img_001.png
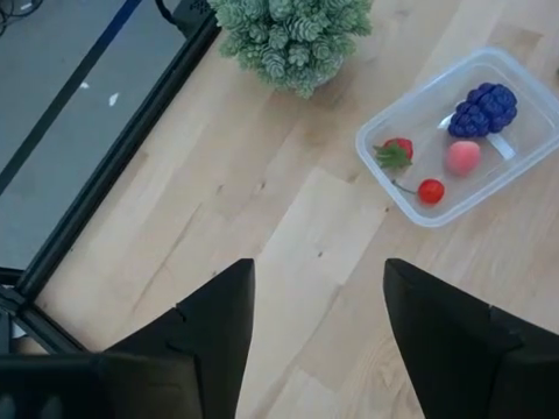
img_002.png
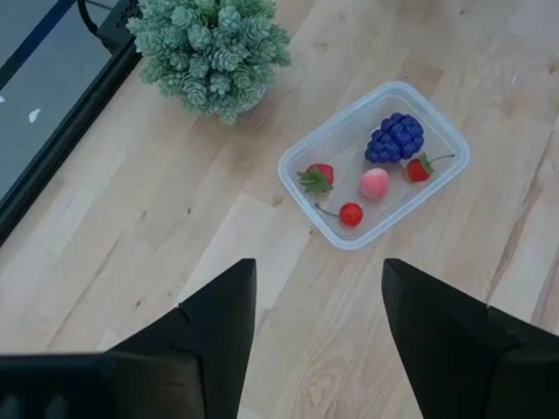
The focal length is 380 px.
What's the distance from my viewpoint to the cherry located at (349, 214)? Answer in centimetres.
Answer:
That's 39.0 centimetres.
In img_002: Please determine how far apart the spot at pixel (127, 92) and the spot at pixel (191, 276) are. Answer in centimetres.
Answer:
24.8 centimetres
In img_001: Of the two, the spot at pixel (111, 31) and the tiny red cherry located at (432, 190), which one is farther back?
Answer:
The spot at pixel (111, 31) is the farther one.
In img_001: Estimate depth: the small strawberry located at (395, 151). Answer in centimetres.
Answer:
Approximately 37.5 centimetres.
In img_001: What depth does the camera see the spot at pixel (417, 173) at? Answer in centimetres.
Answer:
About 39.5 centimetres.
